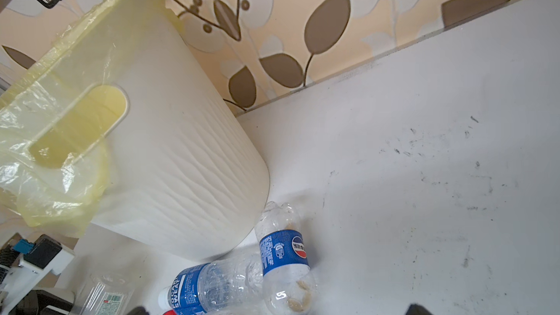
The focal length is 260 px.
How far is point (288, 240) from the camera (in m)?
0.308
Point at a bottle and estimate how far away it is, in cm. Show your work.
Position in the image: (290, 288)
Opposite edges: (263, 277), (310, 271)
Span in pixels = sqrt((310 - 263)**2 + (277 - 271)**2) = 47 px
Actual span ~ 5.4 cm
Depth = focal length * actual span / span in pixels = 260 * 5.4 / 47 = 29.9 cm
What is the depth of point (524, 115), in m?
0.308
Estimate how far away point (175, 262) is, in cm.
46.5
